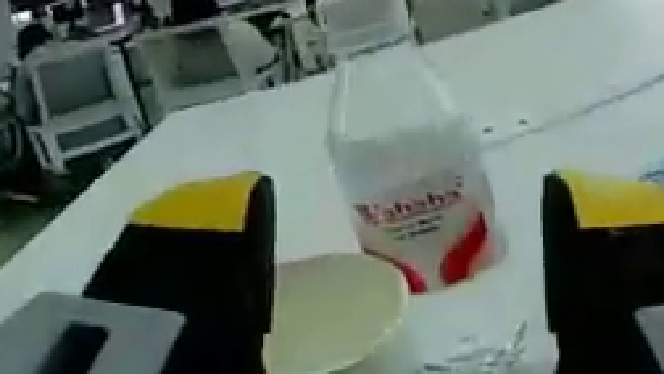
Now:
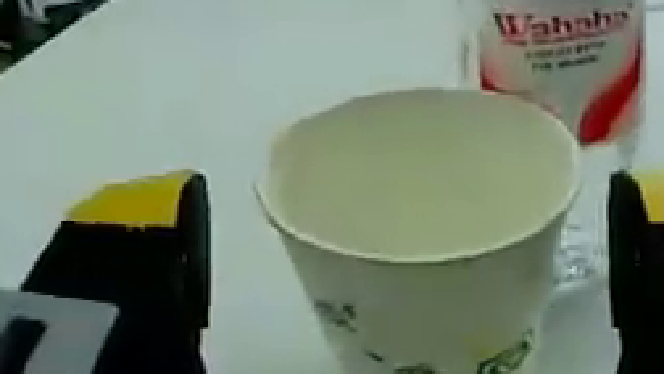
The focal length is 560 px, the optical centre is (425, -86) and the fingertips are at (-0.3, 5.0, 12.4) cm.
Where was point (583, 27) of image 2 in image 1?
[420, 207]
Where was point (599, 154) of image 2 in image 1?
[463, 288]
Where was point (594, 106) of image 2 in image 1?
[448, 258]
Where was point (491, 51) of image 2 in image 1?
[362, 229]
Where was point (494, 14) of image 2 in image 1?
[355, 205]
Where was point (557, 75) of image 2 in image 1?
[410, 242]
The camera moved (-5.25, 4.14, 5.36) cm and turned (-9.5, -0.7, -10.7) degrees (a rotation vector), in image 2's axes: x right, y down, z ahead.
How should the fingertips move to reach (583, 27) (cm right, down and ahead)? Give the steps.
Same point in image 1: (420, 207)
Lens distortion: significant, but it mostly cancels in the depth
Corrected for the turn = (420, 207) rotated by (9.5, 0.7, 10.7) degrees = (385, 93)
Disparity in x = 385 - 583 = -198 px
Pixels from centre = 385 - 425 = -40 px
Depth = (focal length · move right - pixels from centre · move ahead) / disparity = (560 · (-5.25) - (-40) · 5.36) / (-198) = (-2940 - (-214.4)) / (-198) = -2725.6 / (-198) = 13.8 cm
Right of the camera ≈ 4.1 cm
Down from the camera ≈ 2.9 cm
From the fingertips = (right, down, depth) - fingertips = (4.1, 2.9, 13.8) - (-0.3, 5.0, 12.4) = (4.4, -2.1, 1.4) cm
If I closed now, would that point be between the fingertips? no
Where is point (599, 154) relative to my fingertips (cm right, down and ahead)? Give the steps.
Same point in image 1: (463, 288)
Lens distortion: too large to triangulate
Depth ≈ 15.2 cm
Right of the camera ≈ 5.2 cm
Down from the camera ≈ 7.2 cm
From the fingertips = (right, down, depth) - fingertips = (5.2, 7.2, 15.2) - (-0.3, 5.0, 12.4) = (5.5, 2.2, 2.8) cm
If I closed now, would that point be between the fingertips? no
